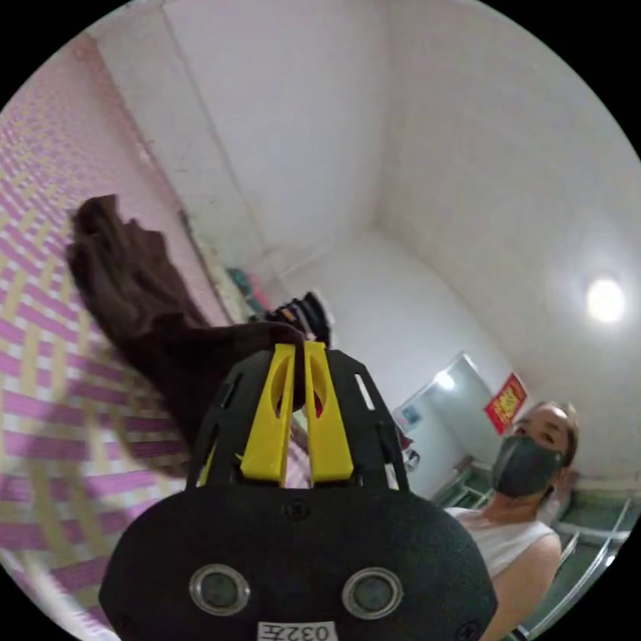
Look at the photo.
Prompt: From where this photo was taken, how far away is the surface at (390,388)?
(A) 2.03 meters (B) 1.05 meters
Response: A

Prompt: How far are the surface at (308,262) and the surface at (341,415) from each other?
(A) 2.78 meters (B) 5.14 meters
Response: A

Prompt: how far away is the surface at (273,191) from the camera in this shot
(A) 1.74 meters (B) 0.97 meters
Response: A

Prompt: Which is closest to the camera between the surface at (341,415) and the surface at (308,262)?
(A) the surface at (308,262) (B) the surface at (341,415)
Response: B

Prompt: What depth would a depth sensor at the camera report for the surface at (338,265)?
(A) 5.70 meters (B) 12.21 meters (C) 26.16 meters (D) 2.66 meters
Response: D

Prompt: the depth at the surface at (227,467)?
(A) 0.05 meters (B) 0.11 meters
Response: A

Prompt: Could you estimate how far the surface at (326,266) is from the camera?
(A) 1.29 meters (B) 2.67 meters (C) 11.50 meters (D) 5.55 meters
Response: B

